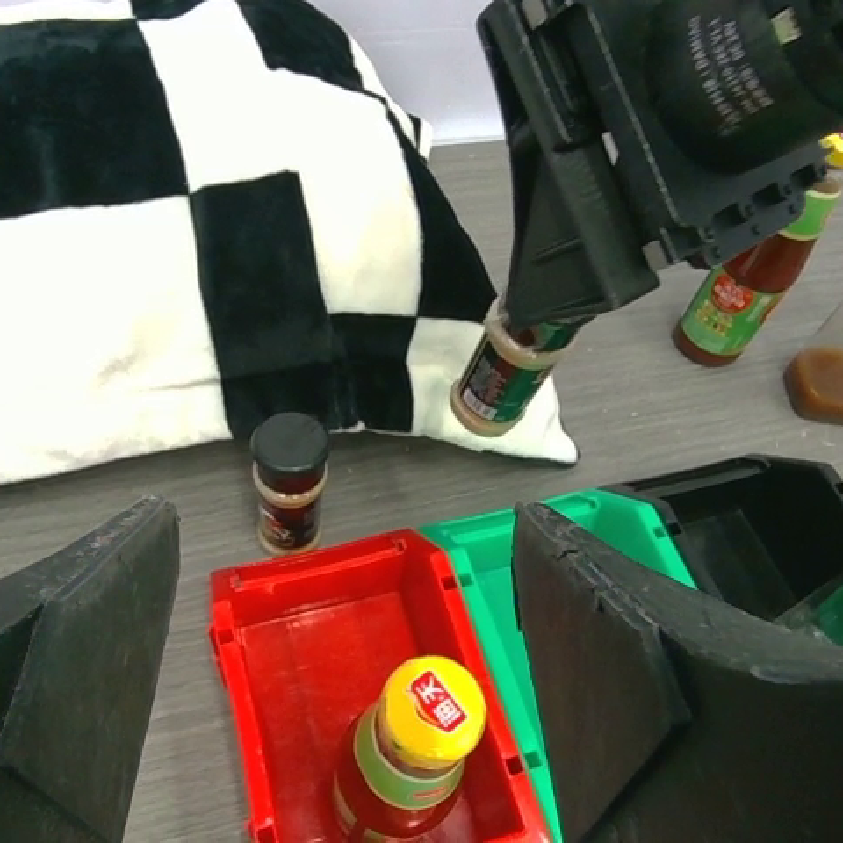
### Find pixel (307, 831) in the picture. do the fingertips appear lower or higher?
higher

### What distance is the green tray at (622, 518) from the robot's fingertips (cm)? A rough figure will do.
approximately 32cm

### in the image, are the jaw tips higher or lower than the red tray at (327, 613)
higher

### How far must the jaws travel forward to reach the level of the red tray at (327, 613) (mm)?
approximately 120mm

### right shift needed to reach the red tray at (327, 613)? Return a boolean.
false

